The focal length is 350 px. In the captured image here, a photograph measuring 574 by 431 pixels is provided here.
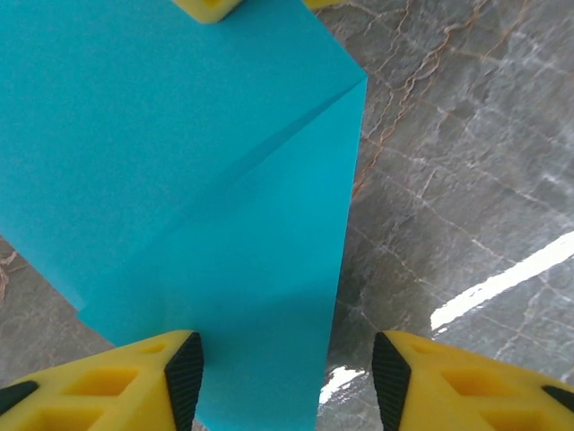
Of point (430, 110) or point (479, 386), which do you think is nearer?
point (479, 386)

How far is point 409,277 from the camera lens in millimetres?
109

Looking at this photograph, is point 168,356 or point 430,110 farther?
point 430,110

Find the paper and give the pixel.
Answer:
(180, 180)

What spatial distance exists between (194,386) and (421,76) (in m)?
0.11

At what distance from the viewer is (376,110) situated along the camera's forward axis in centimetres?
10.7

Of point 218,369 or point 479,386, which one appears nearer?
point 479,386

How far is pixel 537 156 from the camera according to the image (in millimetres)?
101

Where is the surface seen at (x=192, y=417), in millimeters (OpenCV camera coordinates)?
(-23, 50, 87)

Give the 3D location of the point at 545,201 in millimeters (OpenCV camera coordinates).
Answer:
(76, -4, 101)

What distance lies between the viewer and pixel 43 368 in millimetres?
132

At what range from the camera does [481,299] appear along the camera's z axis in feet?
0.35

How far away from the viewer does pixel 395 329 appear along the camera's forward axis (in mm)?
111

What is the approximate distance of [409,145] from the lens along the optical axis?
106 millimetres

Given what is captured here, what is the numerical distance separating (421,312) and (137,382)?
0.271 ft

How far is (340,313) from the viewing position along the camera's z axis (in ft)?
0.37
